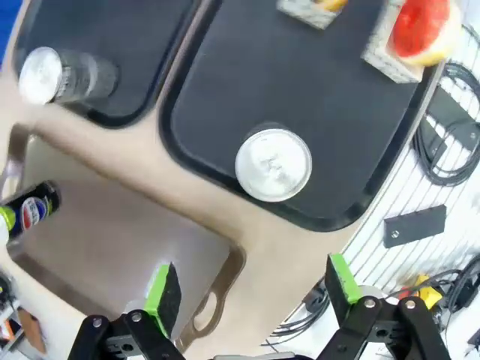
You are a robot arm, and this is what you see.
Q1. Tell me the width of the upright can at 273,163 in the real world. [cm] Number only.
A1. 5

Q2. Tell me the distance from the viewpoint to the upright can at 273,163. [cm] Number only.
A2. 18

